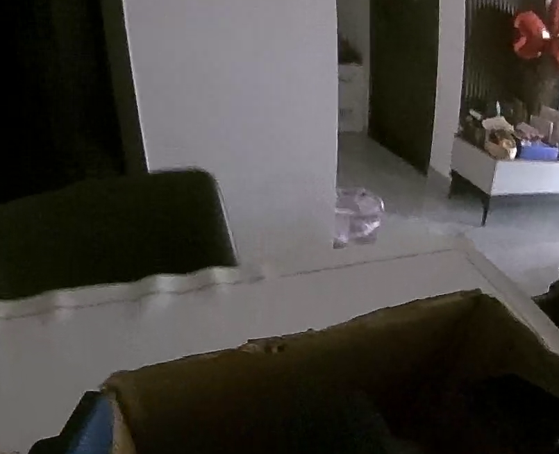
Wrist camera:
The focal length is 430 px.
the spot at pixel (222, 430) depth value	224 mm
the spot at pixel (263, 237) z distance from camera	1432 mm
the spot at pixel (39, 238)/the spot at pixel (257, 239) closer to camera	the spot at pixel (39, 238)
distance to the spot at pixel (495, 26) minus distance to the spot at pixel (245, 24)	932 mm
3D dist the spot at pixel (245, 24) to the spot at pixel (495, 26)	1730 mm
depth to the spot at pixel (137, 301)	473 mm
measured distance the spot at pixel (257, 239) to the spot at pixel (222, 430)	1206 mm
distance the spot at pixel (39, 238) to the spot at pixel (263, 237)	973 mm
